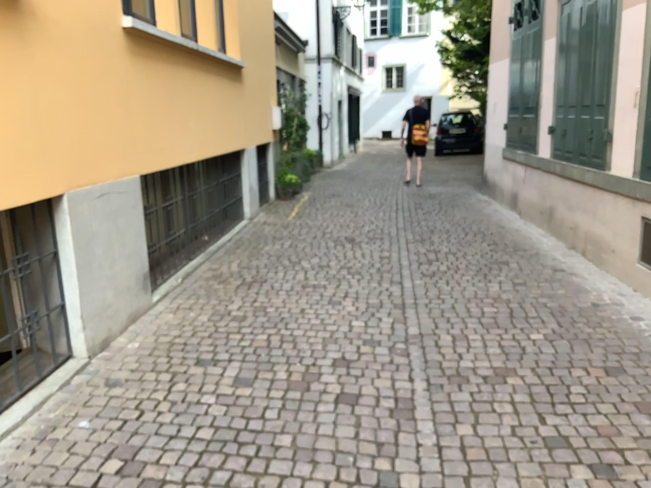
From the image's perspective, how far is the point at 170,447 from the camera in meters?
2.48

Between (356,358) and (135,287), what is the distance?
1692mm

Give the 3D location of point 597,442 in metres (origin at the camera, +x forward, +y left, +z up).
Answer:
(2.46, -1.25, -0.89)

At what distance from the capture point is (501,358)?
10.8 ft

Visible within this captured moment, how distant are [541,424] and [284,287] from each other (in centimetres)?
254

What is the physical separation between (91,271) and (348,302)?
1920 mm

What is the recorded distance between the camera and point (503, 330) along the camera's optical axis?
3.71 meters

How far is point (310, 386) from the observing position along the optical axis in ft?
9.94

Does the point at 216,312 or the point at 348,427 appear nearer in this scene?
the point at 348,427

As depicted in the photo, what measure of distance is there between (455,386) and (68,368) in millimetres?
2219

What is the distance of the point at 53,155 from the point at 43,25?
671mm

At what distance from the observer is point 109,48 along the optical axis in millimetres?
3584

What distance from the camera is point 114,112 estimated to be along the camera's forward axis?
12.0ft

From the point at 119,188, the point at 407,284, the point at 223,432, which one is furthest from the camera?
the point at 407,284

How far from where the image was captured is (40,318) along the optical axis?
3.14 m

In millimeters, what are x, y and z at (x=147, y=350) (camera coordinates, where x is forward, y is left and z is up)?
(3475, 1095, -676)

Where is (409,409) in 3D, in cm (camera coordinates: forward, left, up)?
(281, -46, -85)

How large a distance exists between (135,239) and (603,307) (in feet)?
11.4

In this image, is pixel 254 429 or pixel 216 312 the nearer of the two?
pixel 254 429

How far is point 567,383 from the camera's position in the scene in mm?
2965

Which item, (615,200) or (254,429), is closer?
(254,429)

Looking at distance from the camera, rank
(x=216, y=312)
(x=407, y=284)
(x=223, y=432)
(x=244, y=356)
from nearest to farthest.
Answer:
(x=223, y=432), (x=244, y=356), (x=216, y=312), (x=407, y=284)

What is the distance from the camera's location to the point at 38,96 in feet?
9.27
